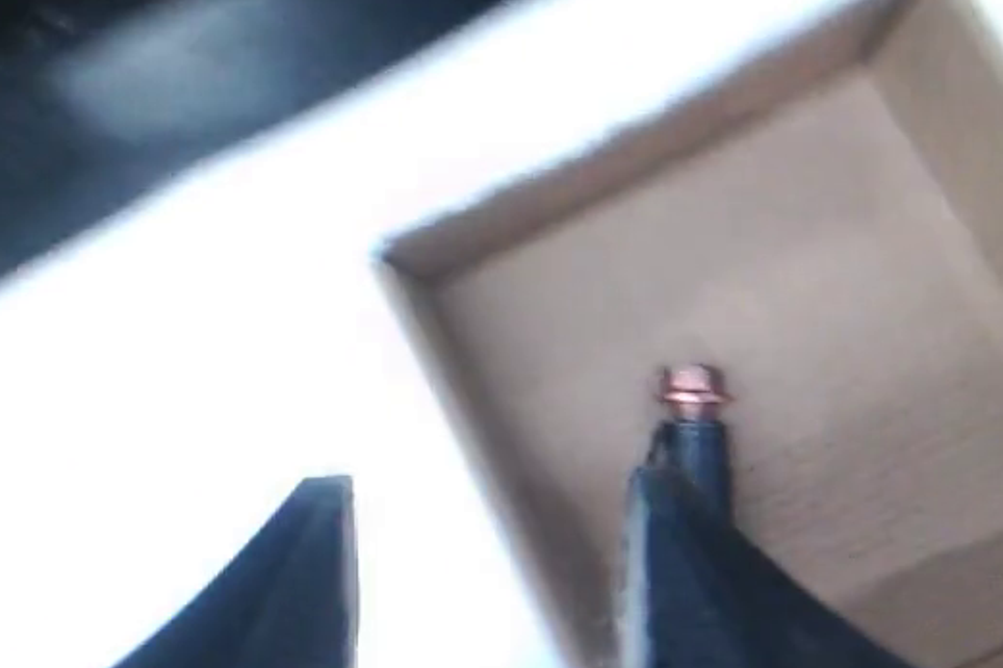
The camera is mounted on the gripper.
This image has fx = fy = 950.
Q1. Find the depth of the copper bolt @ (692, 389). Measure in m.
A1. around 0.324 metres

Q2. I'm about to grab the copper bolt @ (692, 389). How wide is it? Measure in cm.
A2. around 2.1 centimetres

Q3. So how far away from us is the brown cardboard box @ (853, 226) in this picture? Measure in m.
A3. around 0.326 metres

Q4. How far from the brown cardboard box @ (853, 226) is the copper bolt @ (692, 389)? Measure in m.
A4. around 0.079 metres

